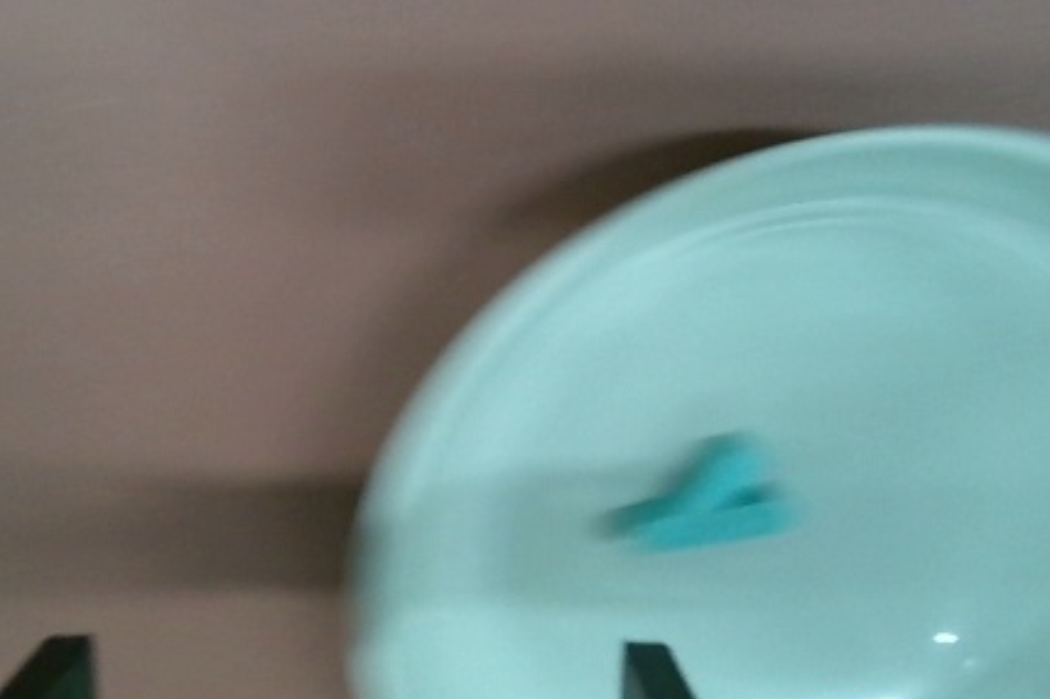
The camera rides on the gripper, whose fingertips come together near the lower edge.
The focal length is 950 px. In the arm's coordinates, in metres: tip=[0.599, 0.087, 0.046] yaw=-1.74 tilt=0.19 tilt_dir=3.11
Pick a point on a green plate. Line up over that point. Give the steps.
Green plate: pixel (913, 344)
Spot straight below the gripper: (368, 577)
Offset right in the image ≈ 0.115 m
Offset up in the image ≈ 0.040 m
Image right, in the arm's axes = (cos(yaw), sin(yaw)) = (cos(-1.74), sin(-1.74)) = (-0.168, -0.986)
Image up, in the arm's axes = (-sin(yaw), cos(yaw)) = (0.986, -0.168)
Move = offset right × image right + offset up × image up = 0.115 × (-0.168, -0.986) + 0.040 × (0.986, -0.168) = (0.020, -0.120) m
Target = tip + move = (0.599, 0.087) + (0.020, -0.120) = (0.619, -0.033) m
Distance to move = √(0.020² + (-0.120)²) = 0.122 m
Lined up to begin with (within 0.02 m)? 0.122 ≥ 0.02, so no
